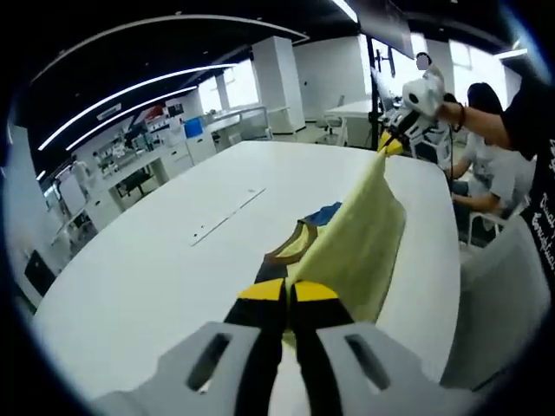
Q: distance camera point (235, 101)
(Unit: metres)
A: ~5.28 meters
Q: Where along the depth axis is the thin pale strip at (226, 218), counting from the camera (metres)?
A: ~0.49 meters
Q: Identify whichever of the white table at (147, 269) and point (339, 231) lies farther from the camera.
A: the white table at (147, 269)
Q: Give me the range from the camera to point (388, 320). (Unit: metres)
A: ~0.20 meters
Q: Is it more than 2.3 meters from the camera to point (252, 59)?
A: yes
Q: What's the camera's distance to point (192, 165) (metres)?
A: ~2.19 meters
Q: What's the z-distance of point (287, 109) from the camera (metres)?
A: ~3.67 meters
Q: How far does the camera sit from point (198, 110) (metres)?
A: ~5.91 meters
